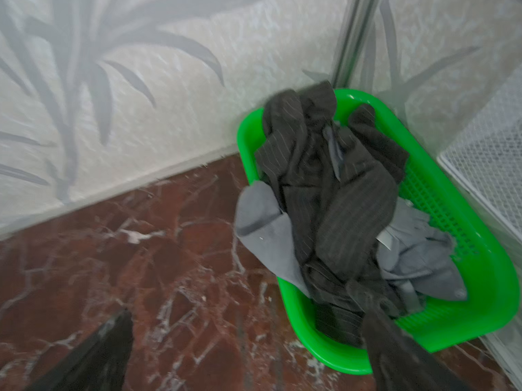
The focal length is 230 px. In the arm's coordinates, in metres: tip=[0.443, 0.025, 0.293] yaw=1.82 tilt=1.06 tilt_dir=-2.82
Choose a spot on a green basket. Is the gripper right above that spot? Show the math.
Green basket: pixel (493, 301)
Going straight down, the gripper lands at: (266, 343)
Offset right in the image ≈ 0.252 m
Offset up in the image ≈ 0.032 m
Image right, in the arm's axes = (cos(yaw), sin(yaw)) = (cos(1.82), sin(1.82)) = (-0.247, 0.969)
Image up, in the arm's axes = (-sin(yaw), cos(yaw)) = (-0.969, -0.247)
Move = offset right * image right + offset up * image up = 0.252 * (-0.247, 0.969) + 0.032 * (-0.969, -0.247) = (-0.093, 0.236) m
Goal = tip + move = (0.443, 0.025) + (-0.093, 0.236) = (0.350, 0.261) m
Length of the move = sqrt((-0.093)^2 + 0.236^2) = 0.254 m
Lined up (within 0.02 m)? 0.254 >= 0.02, so no
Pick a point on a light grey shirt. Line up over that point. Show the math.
Light grey shirt: pixel (259, 222)
Going straight down, the gripper lands at: (266, 343)
Offset right in the image ≈ 0.002 m
Offset up in the image ≈ 0.114 m
Image right, in the arm's axes = (cos(yaw), sin(yaw)) = (cos(1.82), sin(1.82)) = (-0.247, 0.969)
Image up, in the arm's axes = (-sin(yaw), cos(yaw)) = (-0.969, -0.247)
Move = offset right * image right + offset up * image up = 0.002 * (-0.247, 0.969) + 0.114 * (-0.969, -0.247) = (-0.111, -0.026) m
Goal = tip + move = (0.443, 0.025) + (-0.111, -0.026) = (0.332, -0.001) m
Length of the move = sqrt((-0.111)^2 + (-0.026)^2) = 0.114 m
Lined up before the move (within 0.02 m)? 0.114 >= 0.02, so no
